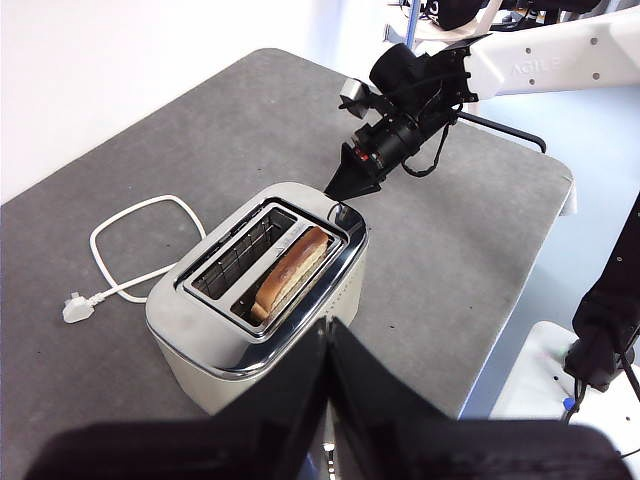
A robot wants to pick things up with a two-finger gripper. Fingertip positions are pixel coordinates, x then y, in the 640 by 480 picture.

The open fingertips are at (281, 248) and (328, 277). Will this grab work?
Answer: Yes

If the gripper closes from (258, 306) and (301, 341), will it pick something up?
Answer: No

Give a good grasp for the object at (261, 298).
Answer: [[275, 259], [317, 283]]

